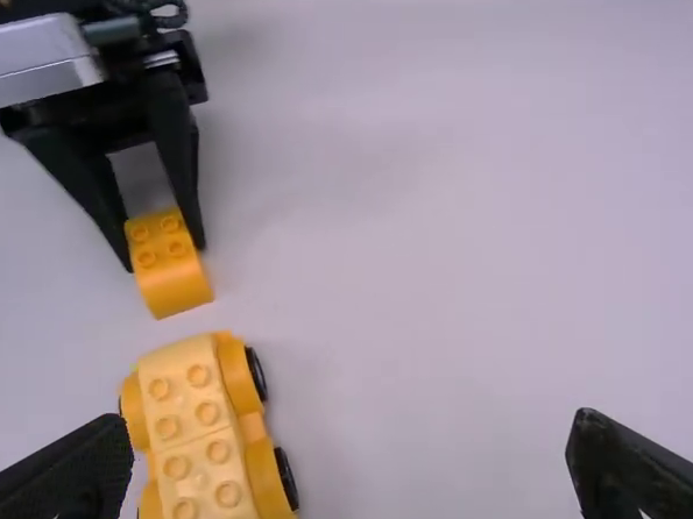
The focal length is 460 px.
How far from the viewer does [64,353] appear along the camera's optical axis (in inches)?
9.07

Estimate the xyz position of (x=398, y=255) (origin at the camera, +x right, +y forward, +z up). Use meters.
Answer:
(0.030, 0.260, 0.002)

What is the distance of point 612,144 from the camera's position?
30.2cm

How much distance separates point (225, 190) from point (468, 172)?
15.1 centimetres

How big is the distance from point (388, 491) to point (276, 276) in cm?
12.2

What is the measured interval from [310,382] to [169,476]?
0.079 meters

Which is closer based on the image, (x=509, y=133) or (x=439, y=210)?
(x=439, y=210)

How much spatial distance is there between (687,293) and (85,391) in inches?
12.74

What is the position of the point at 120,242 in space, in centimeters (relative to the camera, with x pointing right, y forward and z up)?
(-11.6, 23.2, 0.9)

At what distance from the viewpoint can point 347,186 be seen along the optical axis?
0.282m

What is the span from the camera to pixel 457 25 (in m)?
0.355

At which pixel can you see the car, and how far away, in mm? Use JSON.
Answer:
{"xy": [204, 446], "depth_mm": 173}

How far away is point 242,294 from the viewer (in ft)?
0.811

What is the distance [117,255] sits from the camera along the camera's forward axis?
9.24 inches

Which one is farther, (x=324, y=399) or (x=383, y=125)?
(x=383, y=125)

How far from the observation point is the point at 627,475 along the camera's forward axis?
2.92 inches

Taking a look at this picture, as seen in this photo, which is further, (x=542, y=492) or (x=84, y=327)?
(x=84, y=327)

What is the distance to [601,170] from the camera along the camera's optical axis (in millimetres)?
291
